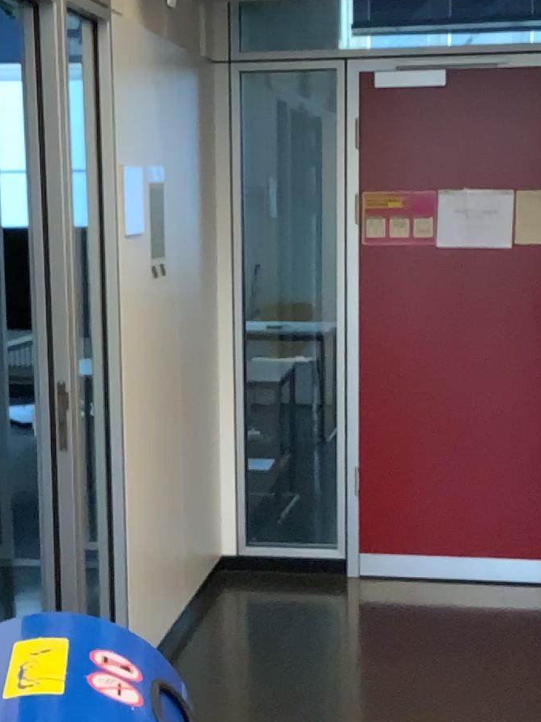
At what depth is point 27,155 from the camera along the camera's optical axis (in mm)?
3368

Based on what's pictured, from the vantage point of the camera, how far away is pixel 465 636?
15.7 ft

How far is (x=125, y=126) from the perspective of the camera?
3.95 metres

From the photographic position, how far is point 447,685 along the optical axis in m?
4.27

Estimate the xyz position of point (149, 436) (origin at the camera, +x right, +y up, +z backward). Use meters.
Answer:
(-0.39, -0.24, -4.23)

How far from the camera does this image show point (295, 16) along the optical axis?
16.4 feet

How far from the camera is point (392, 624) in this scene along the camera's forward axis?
194 inches

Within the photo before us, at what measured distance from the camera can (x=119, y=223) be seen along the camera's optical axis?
388 cm

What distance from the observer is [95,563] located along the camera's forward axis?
3.84 metres

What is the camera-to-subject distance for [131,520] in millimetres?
4035
